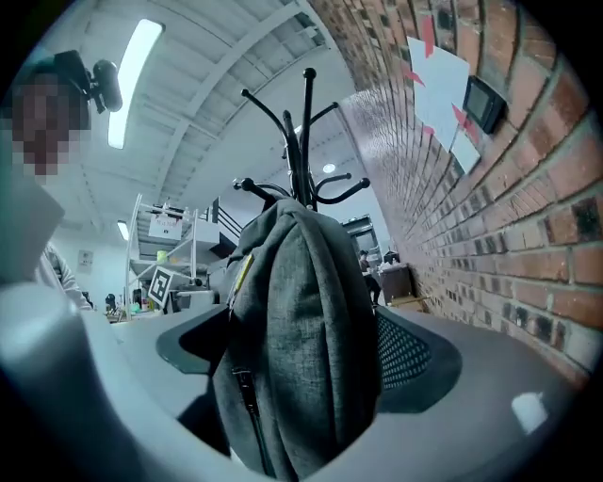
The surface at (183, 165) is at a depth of 1.56 metres.
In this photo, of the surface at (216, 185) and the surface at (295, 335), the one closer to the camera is the surface at (295, 335).
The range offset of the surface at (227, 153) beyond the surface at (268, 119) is 0.31 metres.
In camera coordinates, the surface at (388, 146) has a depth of 0.89 metres.
